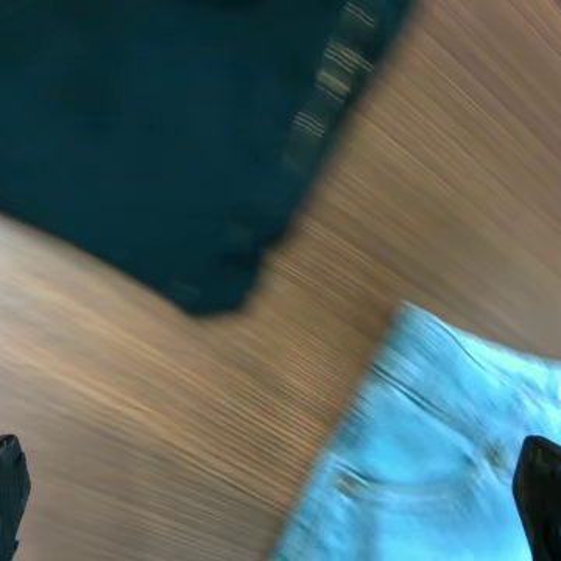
As the camera sees it, are both 'the gripper isn't right of the denim at pixel column 407, row 497' and 'the denim at pixel column 407, row 497 isn't left of the gripper' true?
yes
Which side of the image centre has room free of the denim at pixel column 407, row 497, right or left?
left
